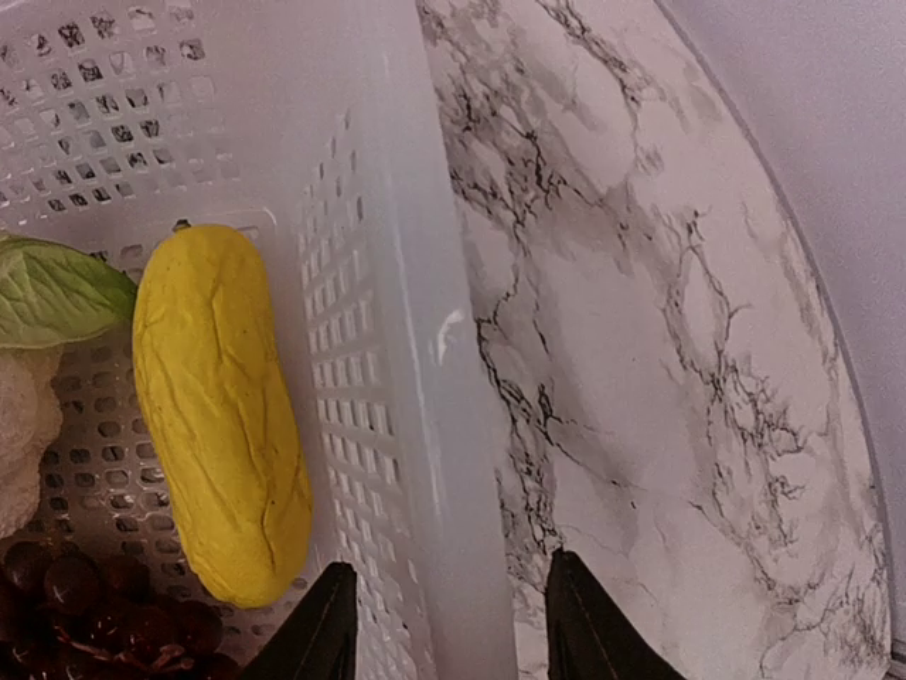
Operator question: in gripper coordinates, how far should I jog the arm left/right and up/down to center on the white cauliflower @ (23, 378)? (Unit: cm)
left 12.3, then up 3.0
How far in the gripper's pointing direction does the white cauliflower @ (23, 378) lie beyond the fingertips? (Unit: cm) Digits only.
2.9
